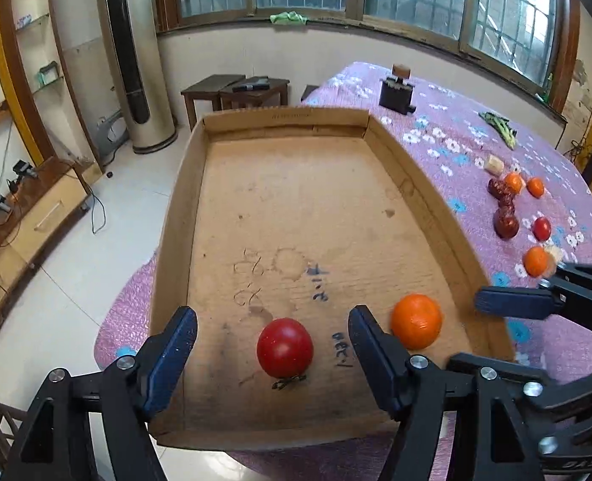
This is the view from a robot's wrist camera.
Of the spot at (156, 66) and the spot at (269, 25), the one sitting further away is the spot at (156, 66).
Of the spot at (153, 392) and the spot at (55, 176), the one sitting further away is the spot at (55, 176).
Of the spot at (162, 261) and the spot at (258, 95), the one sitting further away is the spot at (258, 95).
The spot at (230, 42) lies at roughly 126.3 centimeters from the camera.
